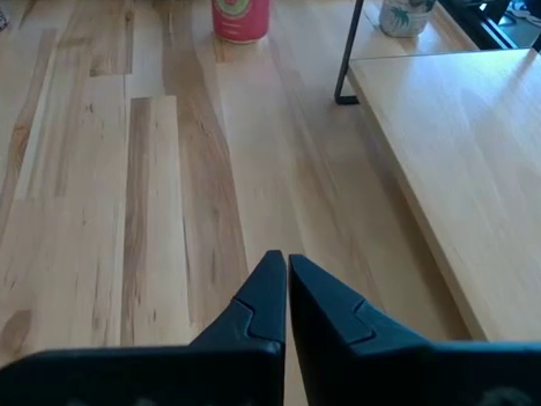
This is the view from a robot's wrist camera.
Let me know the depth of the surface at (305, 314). The depth is 8.0 cm.
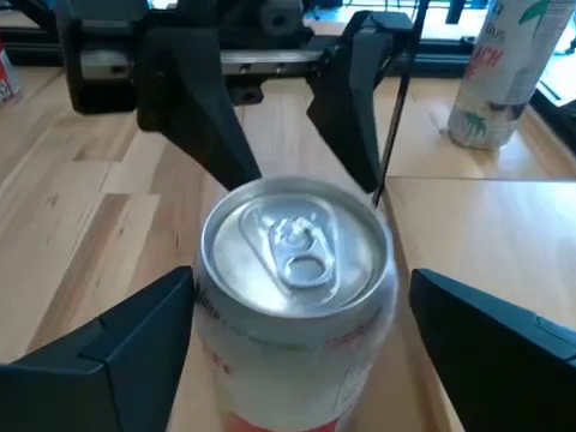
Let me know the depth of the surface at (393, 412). The depth is 19.7 cm.
